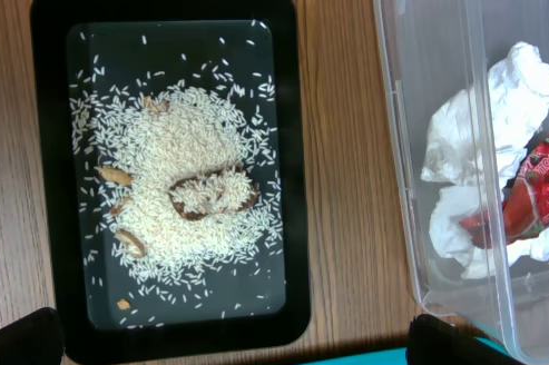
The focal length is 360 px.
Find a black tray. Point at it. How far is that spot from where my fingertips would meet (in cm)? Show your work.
Where the fingertips would meet: at (234, 330), depth ≈ 9.5 cm
Black tray: at (270, 322), depth ≈ 31.3 cm
Ahead = object depth - fingertip depth = 31.3 - 9.5 = 21.8 cm
Right of the fingertips ≈ 2.9 cm
Down from the fingertips ≈ 7.0 cm
Straight-line distance = √(ahead² + right² + down²) = √(21.8² + 2.9² + 7.0²) = 23.1 cm
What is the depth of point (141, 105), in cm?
29.0
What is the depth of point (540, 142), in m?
0.328
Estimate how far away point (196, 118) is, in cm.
29.6
